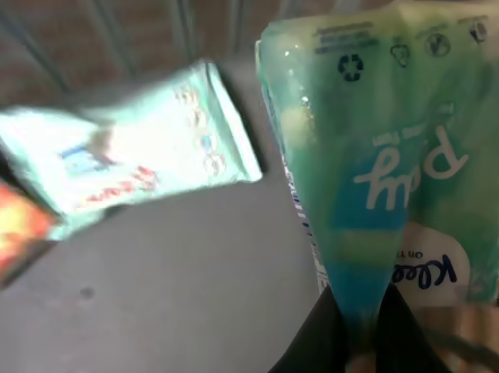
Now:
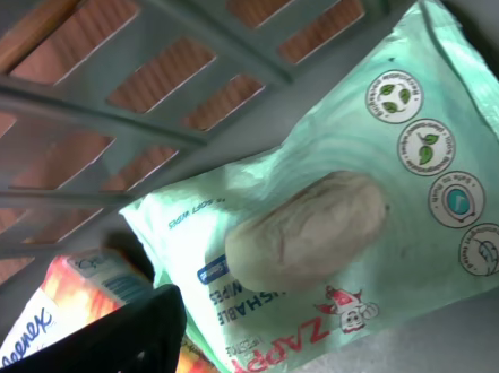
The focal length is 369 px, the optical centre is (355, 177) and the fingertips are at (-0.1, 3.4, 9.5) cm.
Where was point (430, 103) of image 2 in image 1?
[202, 101]
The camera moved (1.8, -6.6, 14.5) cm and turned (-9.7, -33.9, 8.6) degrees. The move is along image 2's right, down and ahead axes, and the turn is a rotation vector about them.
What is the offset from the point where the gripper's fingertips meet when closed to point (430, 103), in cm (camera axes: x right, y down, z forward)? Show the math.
Match in image 1: (202, 101)
Lens distortion: small
Without the rotation = (202, 101) rotated by (9.7, 33.9, -8.6) degrees = (413, 46)
Shift in y = 46 − 103 = -57 px
Pixels from centre = 46 − 177 = -131 px
Depth = (focal length × move down − pixels from centre × move ahead) ÷ shift = (369 × (-6.6) − (-131) × 14.5) ÷ (-57) = (-2435.4 − (-1899.5)) ÷ (-57) = -535.9 ÷ (-57) = 9.4 cm
Right of the camera = (x − centre x) × depth ÷ focal length = (430 − 355) × 9.4 ÷ 369 = 1.9 cm
Down from the camera = (y − centre y) × depth ÷ focal length = (103 − 177) × 9.4 ÷ 369 = -1.9 cm
Offset = (right, down, depth) − fingertips = (1.9, -1.9, 9.4) − (-0.1, 3.4, 9.5) = (2.0, -5.3, -0.1) cm
Would closing now pinch that exact spot? no
